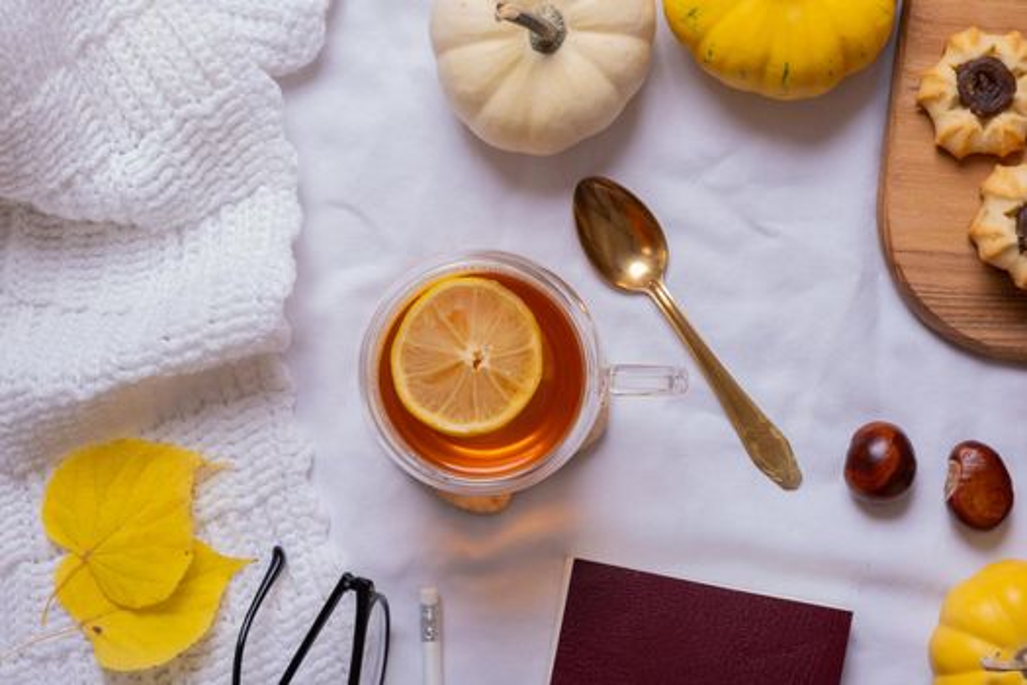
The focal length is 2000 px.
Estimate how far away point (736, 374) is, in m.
0.779
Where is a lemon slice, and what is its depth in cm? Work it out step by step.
Pixel: (466, 357)
Edges: (443, 431), (491, 280)
Size in the image = sqrt((491 - 443)^2 + (431 - 280)^2) = 158 px
Real size: about 5.8 cm
Depth = focal length * real size / size in the image = 2000 * 5.8 / 158 = 73.4 cm
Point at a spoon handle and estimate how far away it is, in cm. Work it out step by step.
Pixel: (734, 400)
Edges: (652, 284), (795, 488)
Size in the image = sqrt((795 - 652)^2 + (488 - 284)^2) = 249 px
Real size: about 9.6 cm
Depth = focal length * real size / size in the image = 2000 * 9.6 / 249 = 77.1 cm
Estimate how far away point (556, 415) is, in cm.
74.7
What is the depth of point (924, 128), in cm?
76.5
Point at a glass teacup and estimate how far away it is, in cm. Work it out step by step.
Pixel: (544, 413)
Edges: (368, 413), (681, 370)
Size in the image = sqrt((681 - 368)^2 + (413 - 370)^2) = 316 px
Real size: about 11.8 cm
Depth = focal length * real size / size in the image = 2000 * 11.8 / 316 = 74.7 cm
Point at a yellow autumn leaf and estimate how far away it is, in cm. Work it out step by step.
Pixel: (153, 621)
Edges: (81, 629), (249, 562)
Size in the image = sqrt((249 - 81)^2 + (629 - 562)^2) = 181 px
Real size: about 6.8 cm
Depth = focal length * real size / size in the image = 2000 * 6.8 / 181 = 75.1 cm
